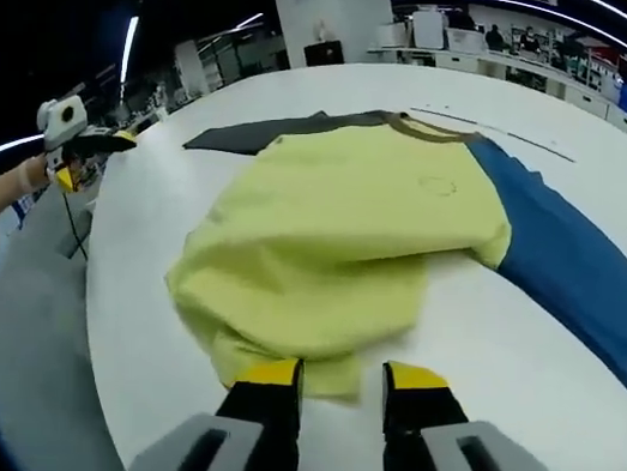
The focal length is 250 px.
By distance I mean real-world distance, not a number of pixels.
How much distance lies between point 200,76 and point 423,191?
640.8 centimetres

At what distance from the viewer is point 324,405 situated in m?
0.106

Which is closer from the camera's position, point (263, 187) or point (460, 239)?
point (460, 239)

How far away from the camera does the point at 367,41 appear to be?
208.4 centimetres

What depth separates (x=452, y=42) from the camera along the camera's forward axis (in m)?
1.418

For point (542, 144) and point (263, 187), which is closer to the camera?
point (263, 187)

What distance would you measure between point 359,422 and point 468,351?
0.068 meters

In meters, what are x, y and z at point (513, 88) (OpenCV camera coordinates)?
(0.608, -0.477, 0.503)

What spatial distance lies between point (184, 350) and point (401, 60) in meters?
3.017

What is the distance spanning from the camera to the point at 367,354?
12.1 cm

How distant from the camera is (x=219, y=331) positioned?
0.423 feet

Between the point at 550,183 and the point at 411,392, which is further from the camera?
the point at 550,183

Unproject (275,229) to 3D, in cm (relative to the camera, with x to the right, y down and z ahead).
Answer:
(-2.0, -0.3, 13.4)

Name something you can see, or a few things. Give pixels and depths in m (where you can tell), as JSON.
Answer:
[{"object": "grey sleeve", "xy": [242, 131], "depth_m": 0.453}, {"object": "strip", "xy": [542, 146], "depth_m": 0.237}, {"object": "blue sleeve", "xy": [588, 283]}]

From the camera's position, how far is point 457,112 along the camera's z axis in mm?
348

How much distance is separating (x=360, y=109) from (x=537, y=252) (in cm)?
37.9

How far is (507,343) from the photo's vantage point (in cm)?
10.1

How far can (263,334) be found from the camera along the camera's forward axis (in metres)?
0.117
